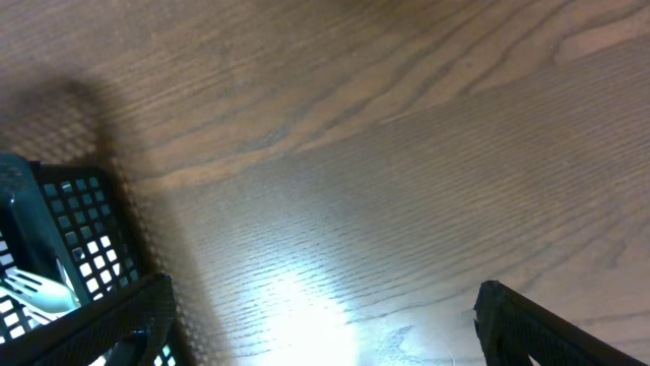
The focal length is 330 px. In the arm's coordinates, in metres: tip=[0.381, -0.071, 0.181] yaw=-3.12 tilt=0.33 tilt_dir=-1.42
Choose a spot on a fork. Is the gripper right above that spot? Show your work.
Fork: at (48, 298)
Going straight down, the gripper lands at: (333, 199)
Gap right in the image ≈ -0.247 m
Gap up in the image ≈ -0.087 m
Image right, in the arm's axes = (cos(yaw), sin(yaw)) = (cos(-3.12), sin(-3.12)) = (-1.000, -0.022)
Image up, in the arm's axes = (-sin(yaw), cos(yaw)) = (0.022, -1.000)
Move = gap right × image right + gap up × image up = -0.247 × (-1.000, -0.022) + (-0.087) × (0.022, -1.000) = (0.245, 0.092) m
Target = tip + move = (0.381, -0.071) + (0.245, 0.092) = (0.626, 0.021) m
Distance to move = √(0.245² + 0.092²) = 0.262 m
Lined up (within 0.02 m)? 0.262 ≥ 0.02, so no
